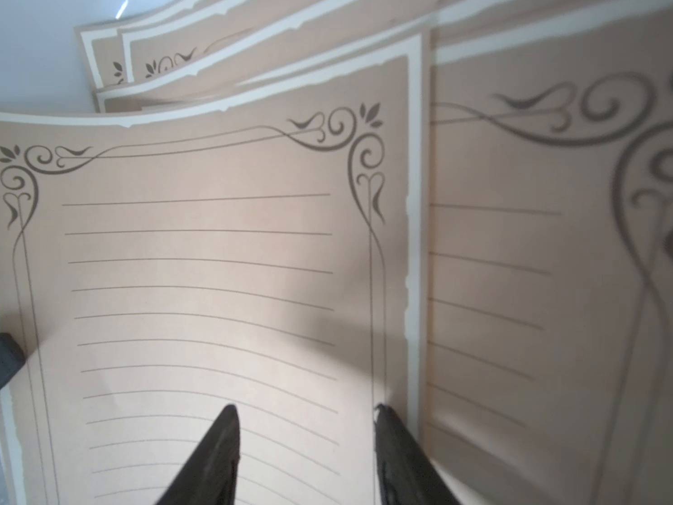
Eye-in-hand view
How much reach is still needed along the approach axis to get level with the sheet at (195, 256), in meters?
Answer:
Approximately 0.052 m
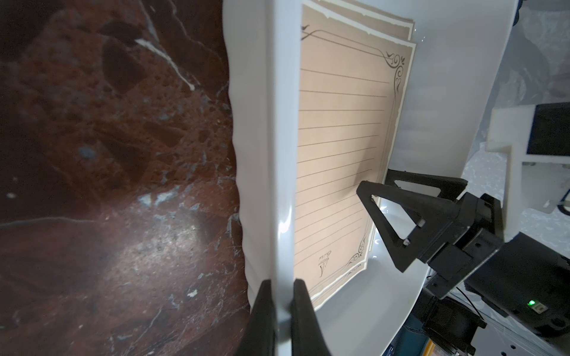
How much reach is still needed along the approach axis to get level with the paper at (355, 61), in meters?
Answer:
Approximately 0.115 m
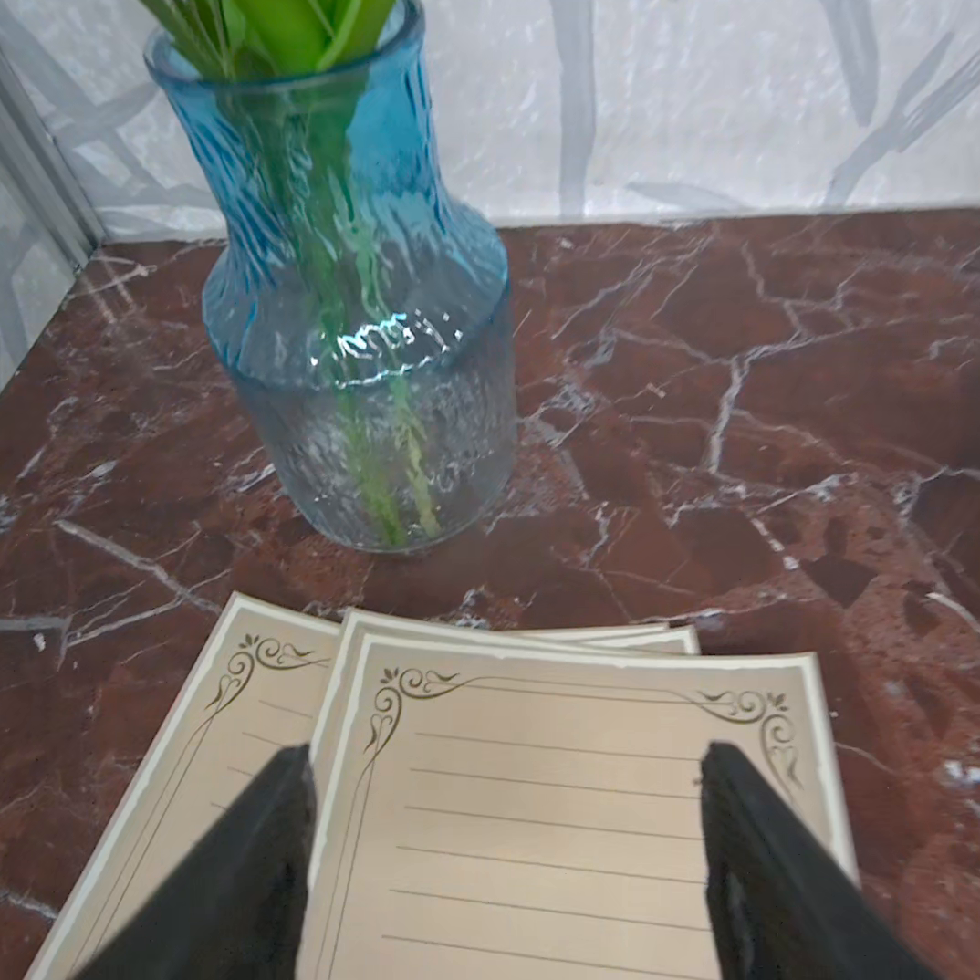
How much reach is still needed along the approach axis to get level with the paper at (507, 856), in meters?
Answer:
Approximately 0.067 m
